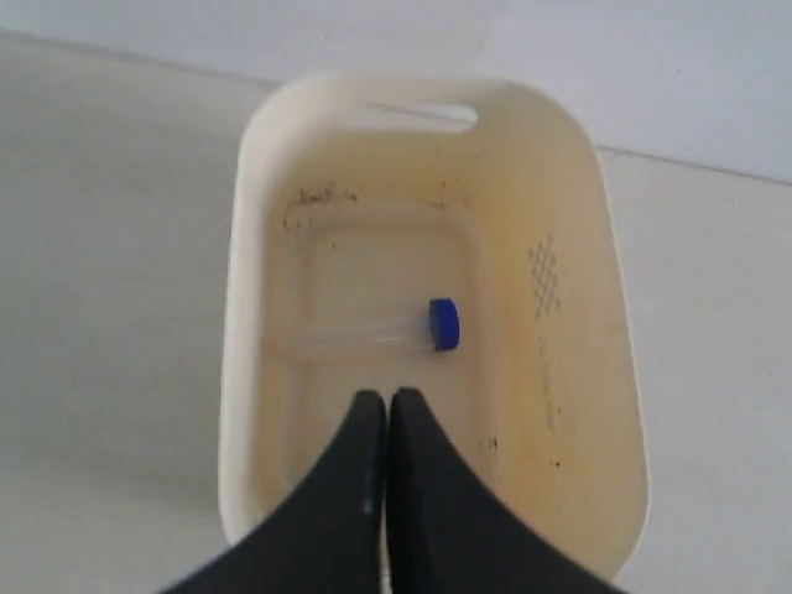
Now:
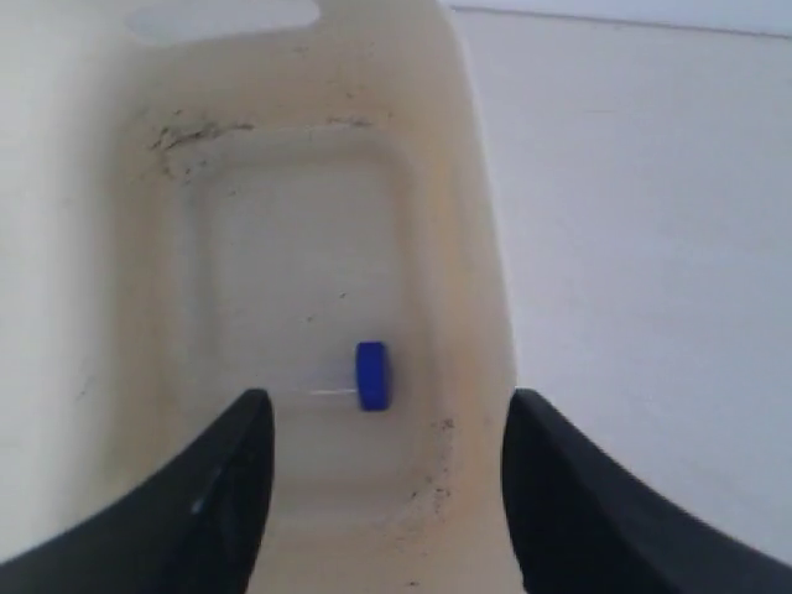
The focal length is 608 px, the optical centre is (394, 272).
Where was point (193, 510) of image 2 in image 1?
on the gripper
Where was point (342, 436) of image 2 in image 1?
hidden
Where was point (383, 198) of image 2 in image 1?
[452, 261]
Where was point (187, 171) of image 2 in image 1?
[299, 226]
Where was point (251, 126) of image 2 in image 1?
[358, 197]
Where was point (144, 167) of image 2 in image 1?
[276, 218]
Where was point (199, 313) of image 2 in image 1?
[304, 341]
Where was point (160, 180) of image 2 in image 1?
[280, 230]
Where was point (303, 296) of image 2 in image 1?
[391, 332]
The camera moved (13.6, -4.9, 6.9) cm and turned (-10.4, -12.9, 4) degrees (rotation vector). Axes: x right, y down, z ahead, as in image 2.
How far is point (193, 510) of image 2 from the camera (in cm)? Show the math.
Match in image 1: it moves with the camera, so can't triangulate
Estimated depth ≈ 7.5 cm
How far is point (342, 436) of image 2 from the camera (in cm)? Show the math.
Match in image 1: hidden, so can't triangulate
Estimated depth ≈ 31.2 cm
